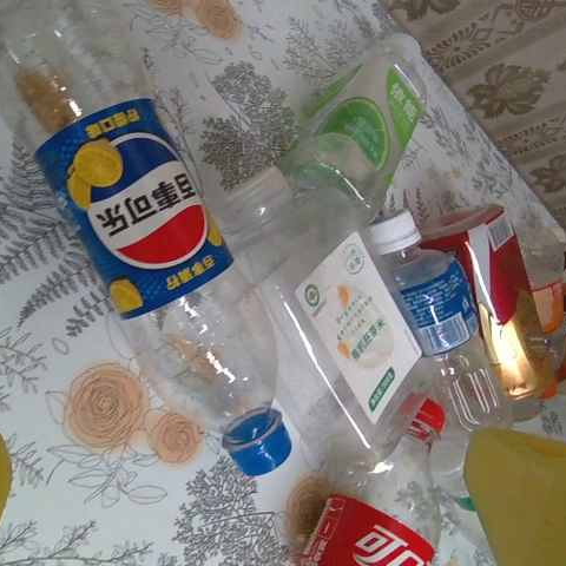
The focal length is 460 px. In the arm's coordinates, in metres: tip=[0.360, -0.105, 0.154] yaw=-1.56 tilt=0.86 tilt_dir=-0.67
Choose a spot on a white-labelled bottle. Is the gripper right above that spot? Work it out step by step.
White-labelled bottle: at (354, 324)
Where the gripper would land: (55, 407)
Gap right in the picture ~ 0.138 m
Gap up in the picture ~ 0.039 m
Picture right, in the arm's axes = (cos(yaw), sin(yaw)) = (cos(-1.56), sin(-1.56)) = (0.011, -1.000)
Picture up, in the arm's axes = (-sin(yaw), cos(yaw)) = (1.000, 0.011)
Move = gap right * picture right + gap up * picture up = 0.138 * (0.011, -1.000) + 0.039 * (1.000, 0.011) = (0.041, -0.138) m
New position = tip + move = (0.360, -0.105) + (0.041, -0.138) = (0.401, -0.243) m
Distance to move = sqrt(0.041**2 + (-0.138)**2) = 0.144 m
Lined up (within 0.02 m)? 0.144 >= 0.02, so no
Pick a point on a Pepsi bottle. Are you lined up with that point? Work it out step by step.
Pepsi bottle: at (143, 225)
Where the gripper would land: (55, 407)
Gap right in the picture ~ 0.014 m
Gap up in the picture ~ 0.072 m
Picture right, in the arm's axes = (cos(yaw), sin(yaw)) = (cos(-1.56), sin(-1.56)) = (0.011, -1.000)
Picture up, in the arm's axes = (-sin(yaw), cos(yaw)) = (1.000, 0.011)
Move = gap right * picture right + gap up * picture up = 0.014 * (0.011, -1.000) + 0.072 * (1.000, 0.011) = (0.072, -0.013) m
New position = tip + move = (0.360, -0.105) + (0.072, -0.013) = (0.432, -0.118) m
Distance to move = sqrt(0.072**2 + (-0.013)**2) = 0.073 m
Lined up (within 0.02 m)? 0.073 >= 0.02, so no
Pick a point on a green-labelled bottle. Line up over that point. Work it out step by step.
Green-labelled bottle: at (360, 131)
Where the gripper would land: (55, 407)
Gap right in the picture ~ 0.144 m
Gap up in the picture ~ 0.148 m
Picture right, in the arm's axes = (cos(yaw), sin(yaw)) = (cos(-1.56), sin(-1.56)) = (0.011, -1.000)
Picture up, in the arm's axes = (-sin(yaw), cos(yaw)) = (1.000, 0.011)
Move = gap right * picture right + gap up * picture up = 0.144 * (0.011, -1.000) + 0.148 * (1.000, 0.011) = (0.150, -0.142) m
New position = tip + move = (0.360, -0.105) + (0.150, -0.142) = (0.510, -0.247) m
Distance to move = sqrt(0.150**2 + (-0.142)**2) = 0.207 m
Lined up already (within 0.02 m)? 0.207 >= 0.02, so no
